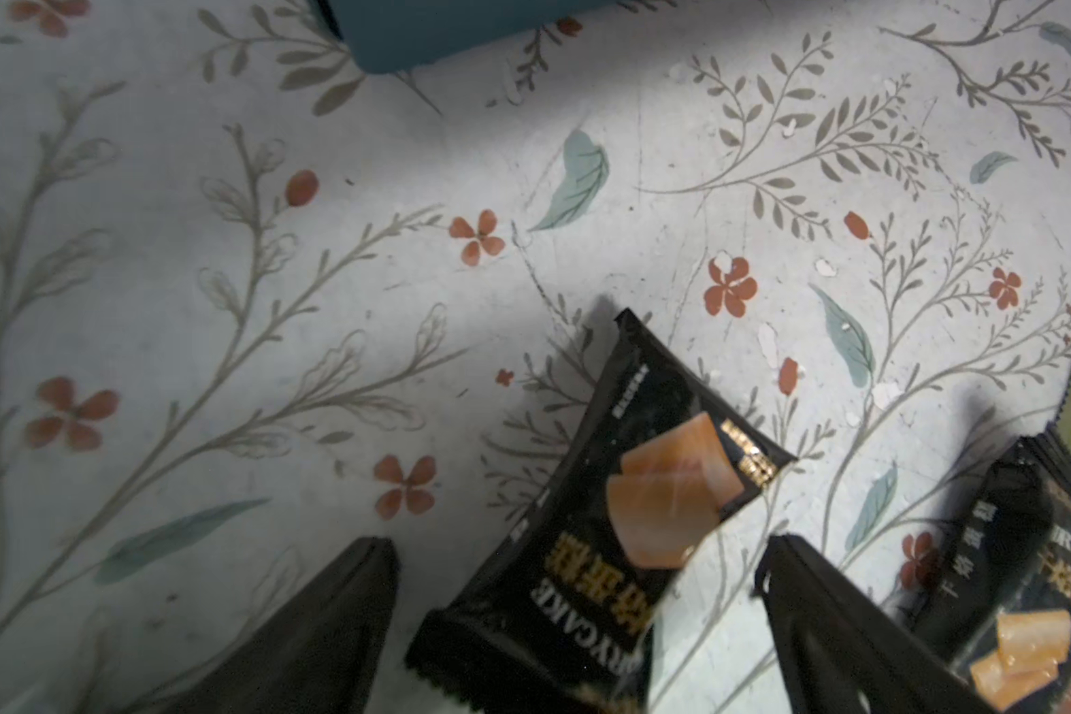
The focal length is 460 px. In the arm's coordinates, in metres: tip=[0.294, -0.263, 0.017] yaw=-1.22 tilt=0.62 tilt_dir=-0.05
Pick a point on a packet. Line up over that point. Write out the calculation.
Packet: at (538, 641)
Where the gripper would land: (591, 560)
Gap right in the picture ≈ -0.011 m
Gap up in the picture ≈ -0.013 m
Picture right, in the arm's axes = (cos(yaw), sin(yaw)) = (cos(-1.22), sin(-1.22)) = (0.344, -0.939)
Picture up, in the arm's axes = (-sin(yaw), cos(yaw)) = (0.939, 0.344)
Move = gap right · picture right + gap up · picture up = -0.011 · (0.344, -0.939) + (-0.013) · (0.939, 0.344) = (-0.016, 0.006) m
Goal = tip + move = (0.294, -0.263) + (-0.016, 0.006) = (0.278, -0.257) m
Distance to move = √((-0.016)² + 0.006²) = 0.017 m
Lined up already (within 0.02 m)? 0.017 < 0.02, so yes
